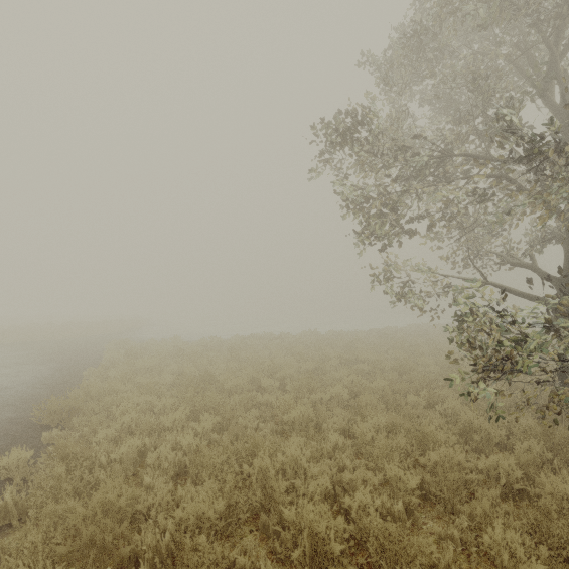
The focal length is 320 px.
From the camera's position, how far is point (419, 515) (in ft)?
12.6

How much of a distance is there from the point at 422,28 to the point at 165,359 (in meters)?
12.8

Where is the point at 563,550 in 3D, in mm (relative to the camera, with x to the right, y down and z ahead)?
(2930, 2807, 3347)

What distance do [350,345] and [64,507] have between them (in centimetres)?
1370

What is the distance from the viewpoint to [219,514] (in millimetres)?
3530

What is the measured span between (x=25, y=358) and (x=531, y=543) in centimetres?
1896

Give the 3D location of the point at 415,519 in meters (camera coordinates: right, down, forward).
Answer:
(1.63, 2.94, 3.94)

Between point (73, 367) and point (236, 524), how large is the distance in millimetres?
12322

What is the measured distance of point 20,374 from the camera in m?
11.7

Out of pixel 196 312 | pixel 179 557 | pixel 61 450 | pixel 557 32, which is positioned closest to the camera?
pixel 179 557

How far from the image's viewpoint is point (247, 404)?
7157 mm

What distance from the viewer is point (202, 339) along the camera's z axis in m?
17.1

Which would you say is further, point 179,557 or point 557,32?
point 557,32

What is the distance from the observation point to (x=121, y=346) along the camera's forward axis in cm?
1564

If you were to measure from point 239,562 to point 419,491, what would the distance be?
8.20 ft

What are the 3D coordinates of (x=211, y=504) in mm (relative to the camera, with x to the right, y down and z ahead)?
(-794, 2408, 3385)

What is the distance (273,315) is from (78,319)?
34315 millimetres

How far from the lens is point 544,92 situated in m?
7.31

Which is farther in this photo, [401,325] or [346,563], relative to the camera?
[401,325]

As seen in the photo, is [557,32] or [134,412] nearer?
[134,412]

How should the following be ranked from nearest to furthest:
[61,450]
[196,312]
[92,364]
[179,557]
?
1. [179,557]
2. [61,450]
3. [92,364]
4. [196,312]

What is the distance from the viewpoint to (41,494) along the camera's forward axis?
4030 millimetres

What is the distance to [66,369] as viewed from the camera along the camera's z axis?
12514mm
